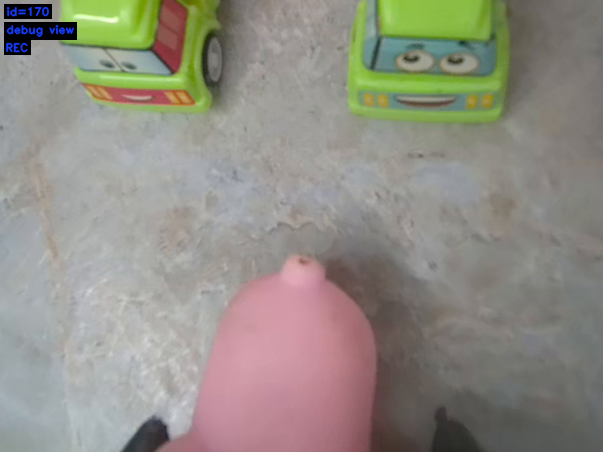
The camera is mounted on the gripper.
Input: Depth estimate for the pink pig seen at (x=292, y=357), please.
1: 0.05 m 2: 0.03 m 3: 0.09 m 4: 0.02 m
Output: 3: 0.09 m
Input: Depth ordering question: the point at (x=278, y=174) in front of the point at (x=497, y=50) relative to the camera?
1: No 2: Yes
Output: 1: No
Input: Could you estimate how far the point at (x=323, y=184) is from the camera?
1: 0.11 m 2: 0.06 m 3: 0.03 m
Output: 1: 0.11 m
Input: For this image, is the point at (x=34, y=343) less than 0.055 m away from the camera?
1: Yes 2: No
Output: 2: No
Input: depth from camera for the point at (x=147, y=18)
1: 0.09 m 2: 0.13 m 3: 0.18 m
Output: 1: 0.09 m
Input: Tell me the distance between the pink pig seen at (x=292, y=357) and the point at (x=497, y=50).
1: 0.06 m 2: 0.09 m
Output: 1: 0.06 m
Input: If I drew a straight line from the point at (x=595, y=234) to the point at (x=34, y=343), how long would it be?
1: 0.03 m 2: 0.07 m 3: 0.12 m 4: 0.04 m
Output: 3: 0.12 m
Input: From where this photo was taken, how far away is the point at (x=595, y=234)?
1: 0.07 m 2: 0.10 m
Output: 2: 0.10 m
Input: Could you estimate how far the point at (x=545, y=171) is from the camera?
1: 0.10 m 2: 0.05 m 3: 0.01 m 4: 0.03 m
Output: 1: 0.10 m
